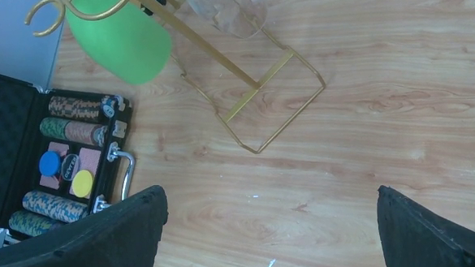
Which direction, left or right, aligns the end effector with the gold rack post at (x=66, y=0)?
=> Easy: left.
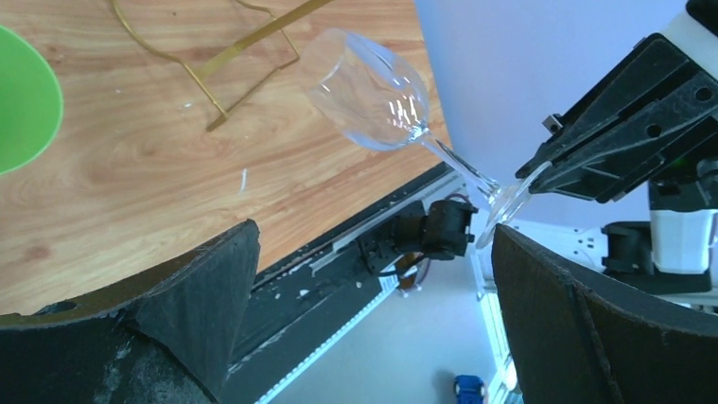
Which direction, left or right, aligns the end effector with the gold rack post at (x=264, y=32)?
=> Easy: left.
